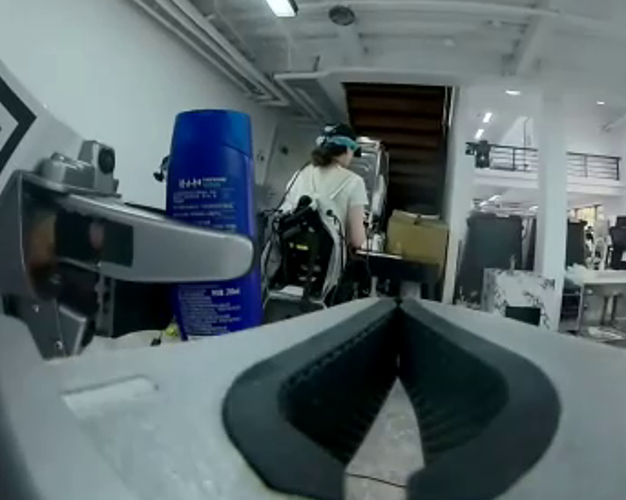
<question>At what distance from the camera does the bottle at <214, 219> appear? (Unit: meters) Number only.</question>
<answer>0.157</answer>
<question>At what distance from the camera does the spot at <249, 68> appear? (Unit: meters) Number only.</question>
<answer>2.522</answer>
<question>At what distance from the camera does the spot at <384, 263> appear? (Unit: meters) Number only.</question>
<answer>1.995</answer>
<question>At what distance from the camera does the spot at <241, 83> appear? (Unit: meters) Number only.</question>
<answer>2.976</answer>
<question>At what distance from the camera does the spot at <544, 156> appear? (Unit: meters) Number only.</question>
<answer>1.736</answer>
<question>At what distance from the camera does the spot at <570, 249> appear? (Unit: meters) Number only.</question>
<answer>1.936</answer>
